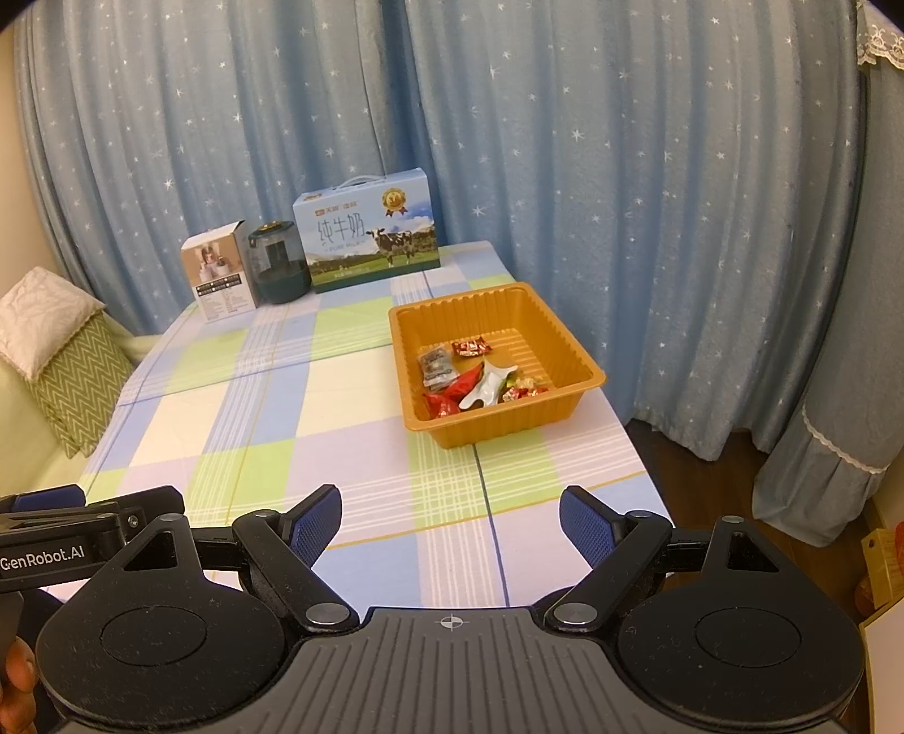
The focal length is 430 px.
1. If the snacks at [472, 378] stays put and the dark round jar at [278, 262] is nudged sideways toward it, is the dark round jar at [278, 262] nudged right or left?
right
2. If the snacks at [472, 378] is to end up where the dark round jar at [278, 262] is now, must it go right or left in the camera view?
left
3. If the photo were a map with north at the top, would the dark round jar at [278, 262] be north of the snacks at [472, 378]?
yes
4. Considering only the snacks at [472, 378] and the dark round jar at [278, 262], is the snacks at [472, 378] in the foreground or the background?
the foreground
5. If objects were handed over in order from the top of the image to the bottom, which of the snacks at [472, 378] or the dark round jar at [278, 262] would be handed over first?
the dark round jar
